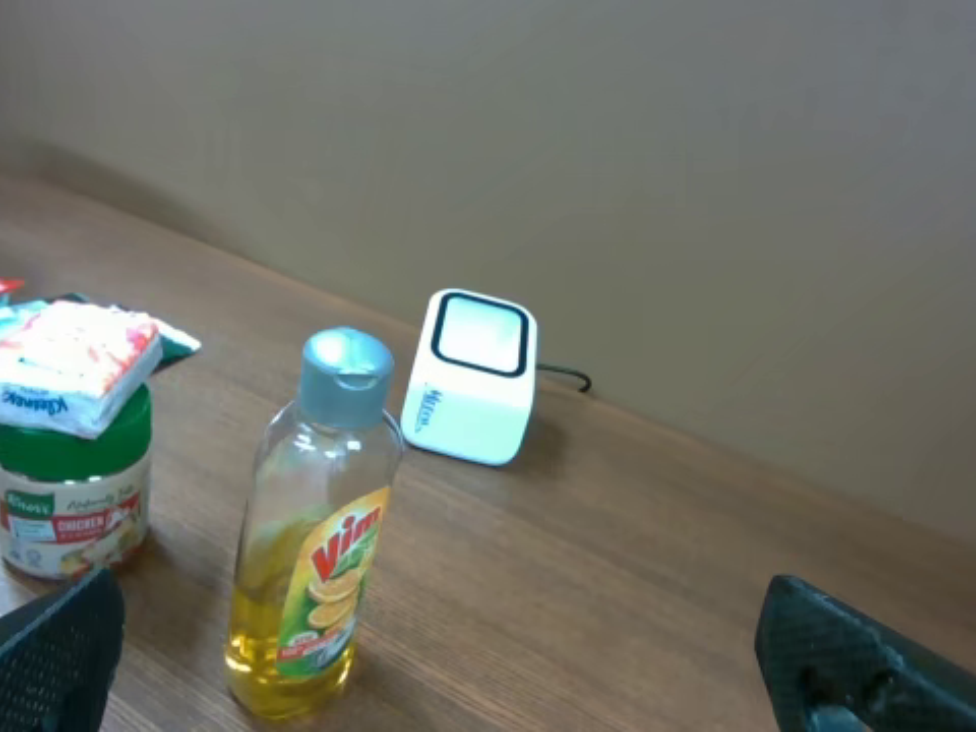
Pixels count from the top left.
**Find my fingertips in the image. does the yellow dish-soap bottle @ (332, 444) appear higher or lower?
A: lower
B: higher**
B

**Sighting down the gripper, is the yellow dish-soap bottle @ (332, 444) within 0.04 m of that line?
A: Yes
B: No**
B

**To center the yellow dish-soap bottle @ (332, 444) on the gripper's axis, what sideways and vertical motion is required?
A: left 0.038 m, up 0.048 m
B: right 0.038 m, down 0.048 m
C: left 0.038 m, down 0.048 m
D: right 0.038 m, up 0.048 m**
C

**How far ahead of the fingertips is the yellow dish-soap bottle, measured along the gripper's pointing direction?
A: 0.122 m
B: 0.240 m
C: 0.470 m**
A

